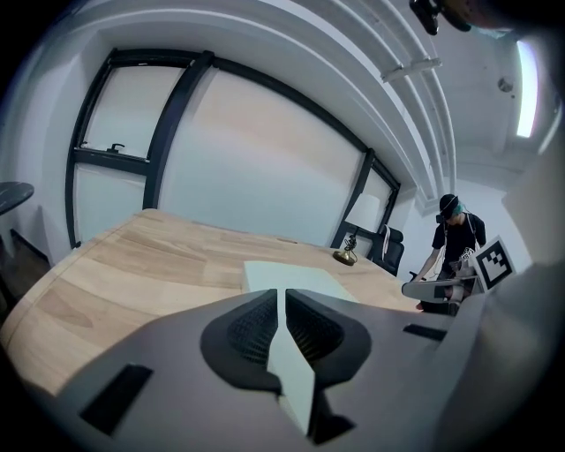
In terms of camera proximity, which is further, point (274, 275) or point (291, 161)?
point (291, 161)

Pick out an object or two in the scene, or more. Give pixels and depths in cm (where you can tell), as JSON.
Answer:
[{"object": "person", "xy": [455, 248]}, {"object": "folder", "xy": [291, 278], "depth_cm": 27.5}]

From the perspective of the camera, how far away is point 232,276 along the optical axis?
29.7 centimetres

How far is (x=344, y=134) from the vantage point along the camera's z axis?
1.01 metres

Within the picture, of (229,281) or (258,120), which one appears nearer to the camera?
(229,281)

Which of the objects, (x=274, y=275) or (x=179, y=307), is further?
(x=274, y=275)

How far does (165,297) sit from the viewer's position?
168 millimetres

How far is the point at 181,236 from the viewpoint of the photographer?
0.36 m

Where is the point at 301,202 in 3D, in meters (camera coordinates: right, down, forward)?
(0.162, -0.201, 1.103)

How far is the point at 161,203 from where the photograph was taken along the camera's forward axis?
2.340 feet

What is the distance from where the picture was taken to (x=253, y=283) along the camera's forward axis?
0.22 m

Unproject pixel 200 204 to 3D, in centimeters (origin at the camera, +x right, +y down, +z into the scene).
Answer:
(-55.2, -15.1, 82.0)

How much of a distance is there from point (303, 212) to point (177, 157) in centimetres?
102.6

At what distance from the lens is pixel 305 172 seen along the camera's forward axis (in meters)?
1.03

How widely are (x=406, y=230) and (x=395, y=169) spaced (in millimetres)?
835

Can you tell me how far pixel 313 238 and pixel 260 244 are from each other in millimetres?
844

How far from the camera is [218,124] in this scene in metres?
0.69

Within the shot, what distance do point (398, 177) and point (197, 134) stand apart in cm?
221.8
